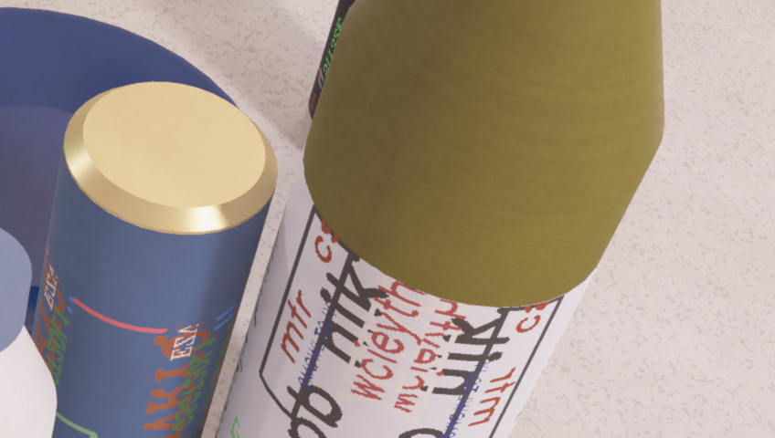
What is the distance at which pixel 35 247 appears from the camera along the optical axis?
0.52 metres

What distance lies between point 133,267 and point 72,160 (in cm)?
3.0

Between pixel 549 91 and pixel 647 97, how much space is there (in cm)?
2.7

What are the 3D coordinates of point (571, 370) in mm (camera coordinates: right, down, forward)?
(65, 54, 548)

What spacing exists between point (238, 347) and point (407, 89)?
0.707 feet

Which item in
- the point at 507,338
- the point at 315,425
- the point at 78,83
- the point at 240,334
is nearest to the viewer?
the point at 507,338

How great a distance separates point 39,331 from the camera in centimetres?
41.0

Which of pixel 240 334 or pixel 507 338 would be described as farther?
pixel 240 334

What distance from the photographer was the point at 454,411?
36.9 centimetres

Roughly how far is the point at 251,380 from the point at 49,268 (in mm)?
59

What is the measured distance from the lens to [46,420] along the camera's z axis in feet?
1.15

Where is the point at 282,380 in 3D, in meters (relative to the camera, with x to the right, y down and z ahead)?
(-0.026, 0.040, 0.383)

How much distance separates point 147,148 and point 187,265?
30mm

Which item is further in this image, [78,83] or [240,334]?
[78,83]

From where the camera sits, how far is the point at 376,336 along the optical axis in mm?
354

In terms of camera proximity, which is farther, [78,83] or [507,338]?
[78,83]

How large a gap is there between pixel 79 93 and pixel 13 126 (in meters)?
0.03

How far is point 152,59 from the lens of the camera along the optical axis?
577mm

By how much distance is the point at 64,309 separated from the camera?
392mm

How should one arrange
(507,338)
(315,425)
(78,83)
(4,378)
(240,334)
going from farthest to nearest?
(78,83) → (240,334) → (315,425) → (507,338) → (4,378)

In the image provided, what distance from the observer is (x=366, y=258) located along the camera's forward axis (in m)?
0.34

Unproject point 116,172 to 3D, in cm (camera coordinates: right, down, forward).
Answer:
(-6.4, -1.1, 36.5)

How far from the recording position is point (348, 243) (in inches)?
13.54
